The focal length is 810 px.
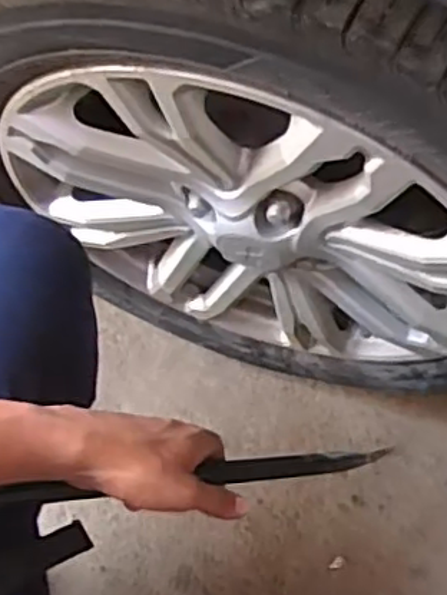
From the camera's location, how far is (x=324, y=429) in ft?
2.91

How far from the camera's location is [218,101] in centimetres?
60.5

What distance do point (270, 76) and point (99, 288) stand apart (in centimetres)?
44.3

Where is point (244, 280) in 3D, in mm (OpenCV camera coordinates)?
(20, -14, 754)

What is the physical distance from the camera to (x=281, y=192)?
2.014ft

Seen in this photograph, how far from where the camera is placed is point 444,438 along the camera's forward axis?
0.88 meters

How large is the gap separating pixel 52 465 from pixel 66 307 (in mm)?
109

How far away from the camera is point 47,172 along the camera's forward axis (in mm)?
660

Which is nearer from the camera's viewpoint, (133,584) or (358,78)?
(358,78)

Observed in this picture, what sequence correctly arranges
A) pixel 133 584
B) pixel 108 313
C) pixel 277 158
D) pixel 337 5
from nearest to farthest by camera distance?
pixel 337 5
pixel 277 158
pixel 133 584
pixel 108 313

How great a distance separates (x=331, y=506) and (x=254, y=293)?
0.799ft

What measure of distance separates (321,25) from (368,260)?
0.854 feet

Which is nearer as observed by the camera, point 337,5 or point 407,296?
point 337,5

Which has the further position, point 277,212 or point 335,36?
point 277,212

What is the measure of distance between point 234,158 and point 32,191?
0.20m

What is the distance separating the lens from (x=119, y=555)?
2.764 feet

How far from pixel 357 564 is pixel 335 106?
0.54 meters

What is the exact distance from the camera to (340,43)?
1.348ft

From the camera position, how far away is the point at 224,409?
0.89 metres

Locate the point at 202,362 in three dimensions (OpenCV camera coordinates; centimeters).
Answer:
(-2.2, 7.4, 91.0)

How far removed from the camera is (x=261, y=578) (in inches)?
32.51

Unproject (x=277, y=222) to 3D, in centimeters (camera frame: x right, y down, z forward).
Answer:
(4.2, -5.5, 62.5)

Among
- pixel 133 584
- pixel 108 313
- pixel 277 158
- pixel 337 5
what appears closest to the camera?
pixel 337 5
